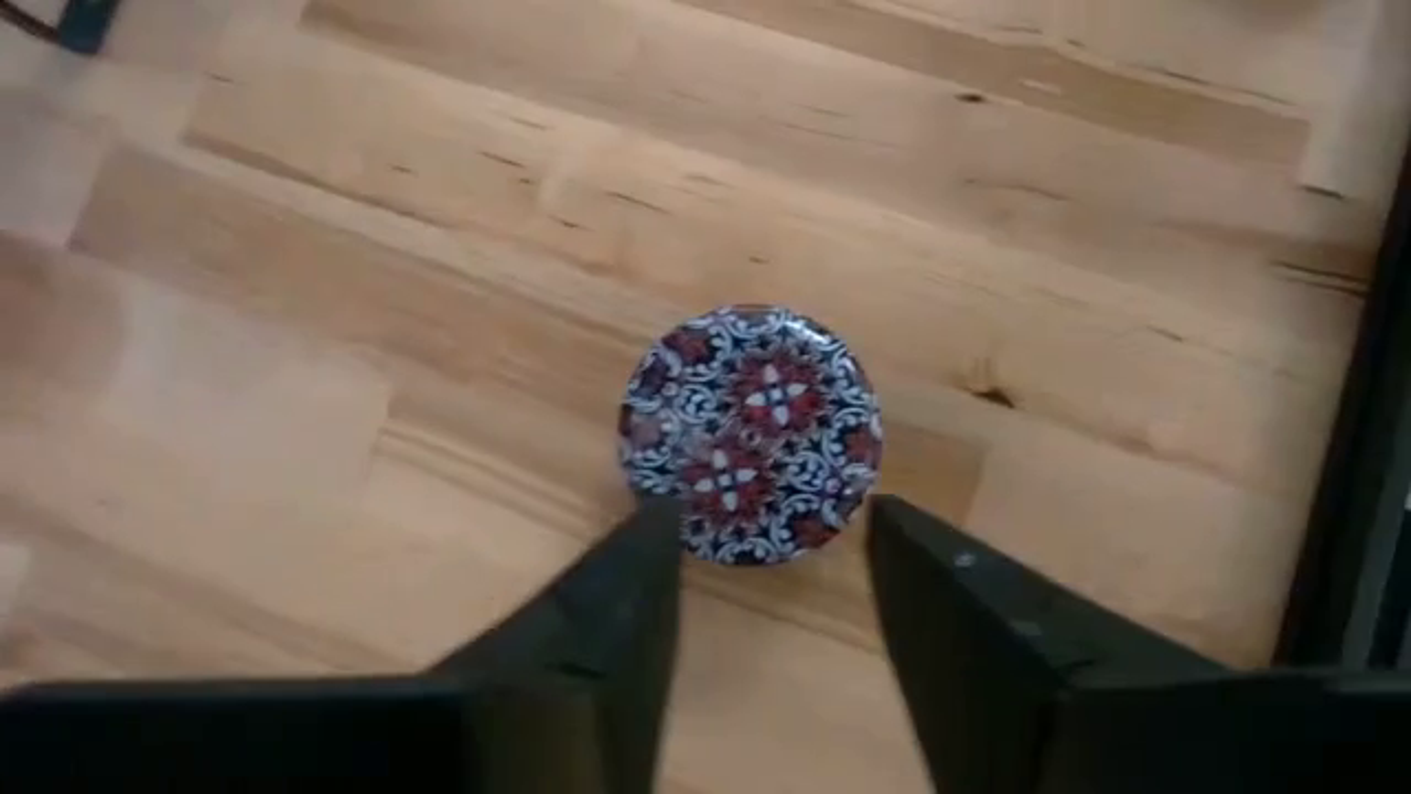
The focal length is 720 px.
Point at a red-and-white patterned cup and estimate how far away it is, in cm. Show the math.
Pixel: (748, 433)
Edges: (666, 336), (841, 531)
Size in the image = sqrt((841 - 666)**2 + (531 - 336)**2) = 262 px
Physical size ~ 6.0 cm
Distance = focal length * physical size / size in the image = 720 * 6.0 / 262 = 16.5 cm
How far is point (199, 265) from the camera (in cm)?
22.4
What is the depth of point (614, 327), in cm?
21.3
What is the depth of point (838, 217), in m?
0.213
